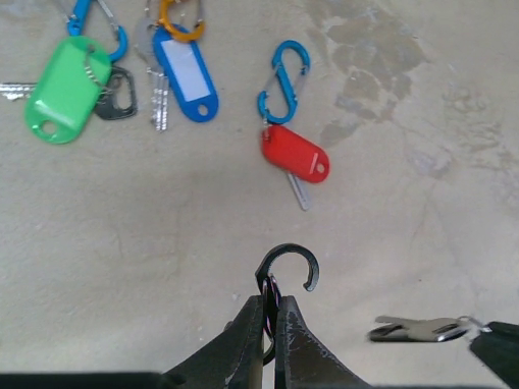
1. Which direction, right or left, gets the blue S-clip over to the orange clip?
left
2. Getting the green-tagged key at pixel (60,99) to the blue-tagged key at pixel (184,77) means moving it which way on screen, right or left?
right
3. Horizontally in the photo, is the path from the red-tagged key at pixel (295,155) to the orange clip to the right or to the left?
left
4. with the red-tagged key at pixel (295,155) as reference, is the blue-tagged key at pixel (184,77) up or down in the image
up
5. To drag the orange clip across to the blue S-clip, does it go up or down in the image?
down
